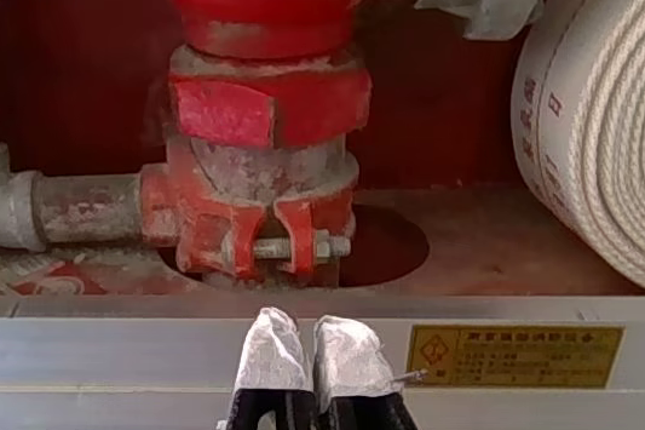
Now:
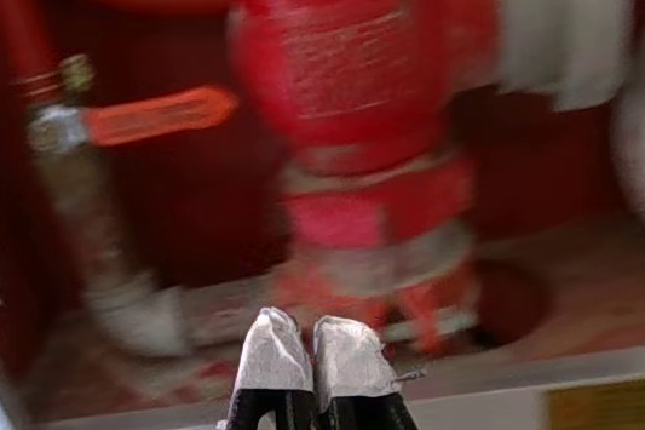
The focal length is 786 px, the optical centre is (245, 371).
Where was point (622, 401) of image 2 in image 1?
[486, 346]
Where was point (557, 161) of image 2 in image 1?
[447, 116]
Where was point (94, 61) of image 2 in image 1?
out of view
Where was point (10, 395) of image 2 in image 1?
out of view
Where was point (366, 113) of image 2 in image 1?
out of view
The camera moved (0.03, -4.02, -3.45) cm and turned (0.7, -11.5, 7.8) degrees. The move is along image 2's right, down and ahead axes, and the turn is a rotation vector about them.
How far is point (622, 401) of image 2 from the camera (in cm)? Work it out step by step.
Match in image 1: (486, 346)
Lens distortion: small
Corrected for the turn = (486, 346) rotated by (-0.7, 11.5, -7.8) degrees = (666, 307)
Shift in y = 307 - 401 = -94 px
Pixels from centre = 307 - 371 = -64 px
Depth = (focal length × move down - pixels from centre × move ahead) / shift = (786 × (-4.02) - (-64) × (-3.45)) / (-94) = (-3159.72 - 220.8) / (-94) = -3380.52 / (-94) = 36.0 cm
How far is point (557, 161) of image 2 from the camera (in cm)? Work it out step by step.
Match in image 1: (447, 116)
Lens distortion: small
Corrected for the turn = (447, 116) rotated by (-0.7, 11.5, -7.8) degrees = (585, 71)
Shift in y = 71 - 161 = -90 px
Pixels from centre = 71 - 371 = -300 px
Depth = (focal length × move down - pixels from centre × move ahead) / shift = (786 × (-4.02) - (-300) × (-3.45)) / (-90) = (-3159.72 - 1035) / (-90) = -4194.72 / (-90) = 46.6 cm
